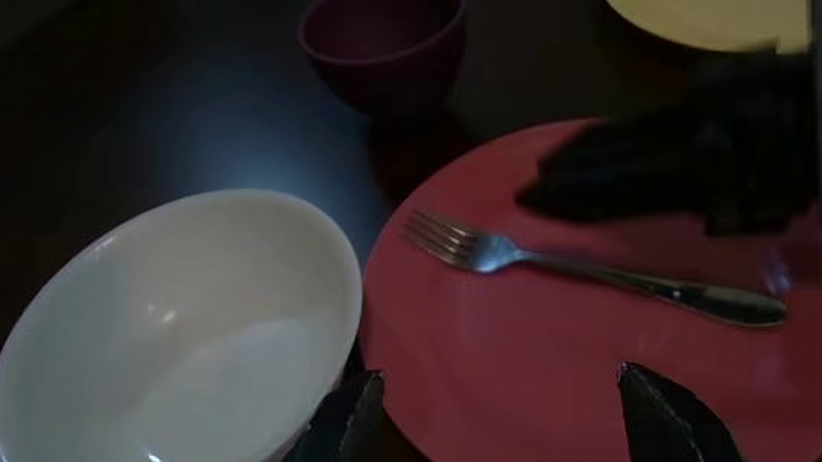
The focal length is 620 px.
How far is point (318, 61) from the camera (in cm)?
32.3
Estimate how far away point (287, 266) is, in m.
0.28
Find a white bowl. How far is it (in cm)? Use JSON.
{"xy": [169, 363], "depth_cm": 28.5}
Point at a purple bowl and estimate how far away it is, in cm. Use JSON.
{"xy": [382, 37], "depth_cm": 38.4}
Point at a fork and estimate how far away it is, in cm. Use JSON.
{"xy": [465, 248], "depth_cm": 29.8}
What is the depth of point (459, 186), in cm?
31.5
